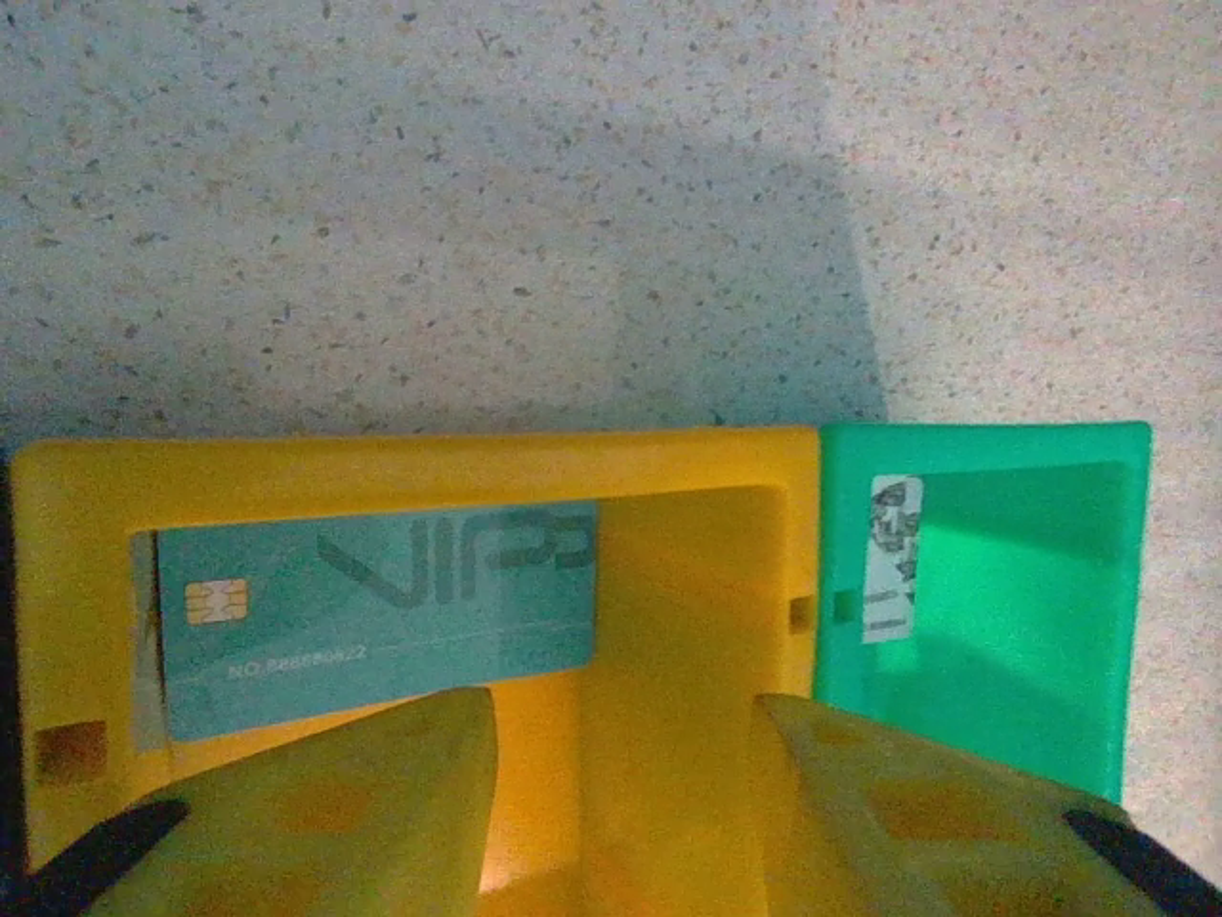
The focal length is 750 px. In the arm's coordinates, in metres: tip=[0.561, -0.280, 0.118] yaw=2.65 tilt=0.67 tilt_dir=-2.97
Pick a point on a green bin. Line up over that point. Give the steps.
Green bin: pixel (1012, 575)
Going straight down, the gripper lands at: (414, 582)
Offset right in the picture ≈ 0.168 m
Offset up in the picture ≈ -0.011 m
Picture right, in the arm's axes = (cos(yaw), sin(yaw)) = (cos(2.65), sin(2.65)) = (-0.882, 0.472)
Picture up, in the arm's axes = (-sin(yaw), cos(yaw)) = (-0.472, -0.882)
Move = offset right × picture right + offset up × picture up = 0.168 × (-0.882, 0.472) + (-0.011) × (-0.472, -0.882) = (-0.143, 0.089) m
Goal = tip + move = (0.561, -0.280) + (-0.143, 0.089) = (0.418, -0.191) m
Length of the move = √((-0.143)² + 0.089²) = 0.168 m
Lined up to begin with (within 0.02 m)? 0.168 ≥ 0.02, so no
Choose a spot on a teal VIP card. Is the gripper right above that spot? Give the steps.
Teal VIP card: pixel (373, 612)
Going straight down, the gripper lands at: (414, 582)
Offset right in the picture ≈ -0.009 m
Offset up in the picture ≈ -0.006 m
Picture right, in the arm's axes = (cos(yaw), sin(yaw)) = (cos(2.65), sin(2.65)) = (-0.882, 0.472)
Picture up, in the arm's axes = (-sin(yaw), cos(yaw)) = (-0.472, -0.882)
Move = offset right × picture right + offset up × picture up = -0.009 × (-0.882, 0.472) + (-0.006) × (-0.472, -0.882) = (0.011, 0.001) m
Goal = tip + move = (0.561, -0.280) + (0.011, 0.001) = (0.572, -0.279) m
Length of the move = √(0.011² + 0.001²) = 0.011 m
Lined up (within 0.02 m)? 0.011 < 0.02, so yes
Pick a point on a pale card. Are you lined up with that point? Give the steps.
Pale card: pixel (892, 558)
Going straight down, the gripper lands at: (414, 582)
Offset right in the picture ≈ 0.154 m
Offset up in the picture ≈ -0.010 m (measured in the arm's xy plane; from this camera angle, the point appears above the landing spot)
Picture right, in the arm's axes = (cos(yaw), sin(yaw)) = (cos(2.65), sin(2.65)) = (-0.882, 0.472)
Picture up, in the arm's axes = (-sin(yaw), cos(yaw)) = (-0.472, -0.882)
Move = offset right × picture right + offset up × picture up = 0.154 × (-0.882, 0.472) + (-0.010) × (-0.472, -0.882) = (-0.131, 0.082) m
Goal = tip + move = (0.561, -0.280) + (-0.131, 0.082) = (0.430, -0.198) m
Length of the move = √((-0.131)² + 0.082²) = 0.155 m
Lined up (within 0.02 m)? 0.155 ≥ 0.02, so no
